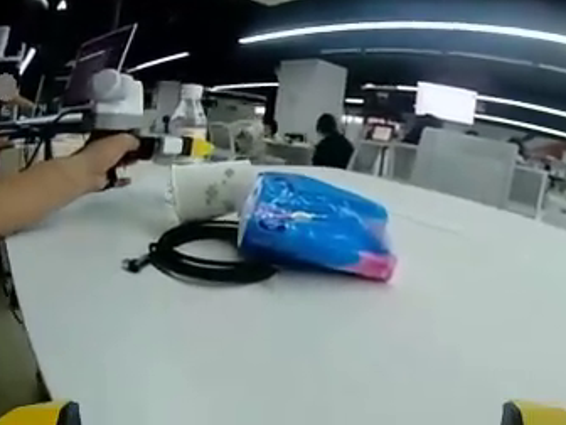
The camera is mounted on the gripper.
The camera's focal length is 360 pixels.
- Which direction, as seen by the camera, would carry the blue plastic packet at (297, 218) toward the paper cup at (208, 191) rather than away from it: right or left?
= left
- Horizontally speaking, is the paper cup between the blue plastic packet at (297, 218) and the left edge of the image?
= yes
